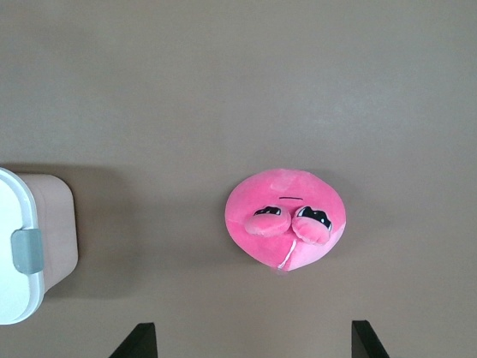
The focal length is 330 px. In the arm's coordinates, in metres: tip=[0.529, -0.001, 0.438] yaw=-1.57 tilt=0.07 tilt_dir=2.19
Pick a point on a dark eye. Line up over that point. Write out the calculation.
Dark eye: at (307, 211)
Going straight down, the gripper lands at: (277, 221)
Gap right in the image ~ 0.038 m
Gap up in the image ~ 0.008 m
Image right, in the arm's axes = (cos(yaw), sin(yaw)) = (cos(-1.57), sin(-1.57)) = (0.001, -1.000)
Image up, in the arm's axes = (-sin(yaw), cos(yaw)) = (1.000, 0.001)
Move = gap right * image right + gap up * image up = 0.038 * (0.001, -1.000) + 0.008 * (1.000, 0.001) = (0.008, -0.038) m
New position = tip + move = (0.529, -0.001) + (0.008, -0.038) = (0.537, -0.039) m
Distance to move = sqrt(0.008**2 + (-0.038)**2) = 0.039 m
Already lined up (within 0.02 m)? 0.039 >= 0.02, so no
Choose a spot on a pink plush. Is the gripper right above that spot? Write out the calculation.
Pink plush: at (284, 216)
Going straight down, the gripper lands at: (277, 221)
Gap right in the image ~ 0.009 m
Gap up in the image ~ 0.006 m
Image right, in the arm's axes = (cos(yaw), sin(yaw)) = (cos(-1.57), sin(-1.57)) = (0.001, -1.000)
Image up, in the arm's axes = (-sin(yaw), cos(yaw)) = (1.000, 0.001)
Move = gap right * image right + gap up * image up = 0.009 * (0.001, -1.000) + 0.006 * (1.000, 0.001) = (0.006, -0.009) m
New position = tip + move = (0.529, -0.001) + (0.006, -0.009) = (0.535, -0.010) m
Distance to move = sqrt(0.006**2 + (-0.009)**2) = 0.011 m
Lined up (within 0.02 m)? 0.011 < 0.02, so yes
